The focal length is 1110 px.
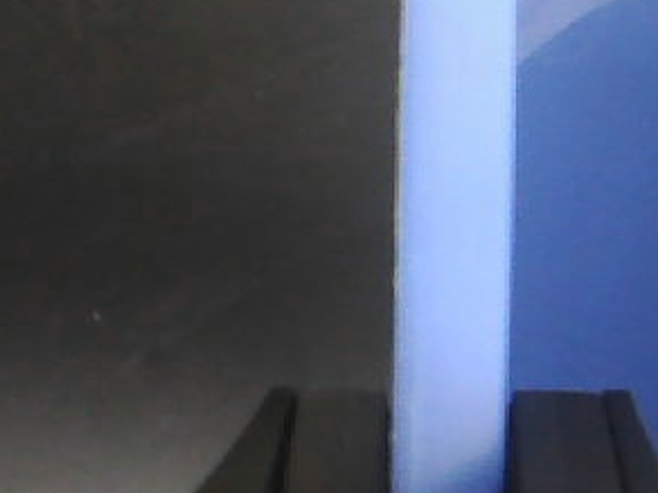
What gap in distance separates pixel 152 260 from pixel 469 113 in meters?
0.25

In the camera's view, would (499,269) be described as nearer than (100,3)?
Yes

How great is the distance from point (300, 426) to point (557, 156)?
111 millimetres

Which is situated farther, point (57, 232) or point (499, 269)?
point (57, 232)

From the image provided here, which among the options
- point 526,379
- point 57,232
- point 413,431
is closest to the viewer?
point 413,431

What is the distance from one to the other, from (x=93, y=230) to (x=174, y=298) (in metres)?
0.03

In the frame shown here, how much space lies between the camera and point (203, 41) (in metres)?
0.36

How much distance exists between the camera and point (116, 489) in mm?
333

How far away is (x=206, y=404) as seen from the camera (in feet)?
1.13

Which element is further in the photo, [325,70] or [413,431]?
[325,70]

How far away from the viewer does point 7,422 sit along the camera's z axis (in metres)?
0.32

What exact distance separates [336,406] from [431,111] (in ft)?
0.09

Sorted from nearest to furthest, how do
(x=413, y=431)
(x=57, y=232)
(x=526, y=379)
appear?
(x=413, y=431), (x=526, y=379), (x=57, y=232)

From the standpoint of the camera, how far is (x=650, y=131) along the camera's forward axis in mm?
215

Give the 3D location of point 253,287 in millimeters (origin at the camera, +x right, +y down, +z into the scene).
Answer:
(-23, 13, 352)

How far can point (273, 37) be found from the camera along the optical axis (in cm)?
37.3

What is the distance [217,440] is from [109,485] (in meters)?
0.03

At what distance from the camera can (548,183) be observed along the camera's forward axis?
7.71 inches

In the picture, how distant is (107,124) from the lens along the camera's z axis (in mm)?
345

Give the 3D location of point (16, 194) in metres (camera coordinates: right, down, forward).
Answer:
(-0.086, -0.015, 0.324)

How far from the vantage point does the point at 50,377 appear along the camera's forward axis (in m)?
0.32

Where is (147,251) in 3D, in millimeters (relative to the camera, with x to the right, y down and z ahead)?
(-53, 1, 336)

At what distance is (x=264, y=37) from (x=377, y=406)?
11.14 inches
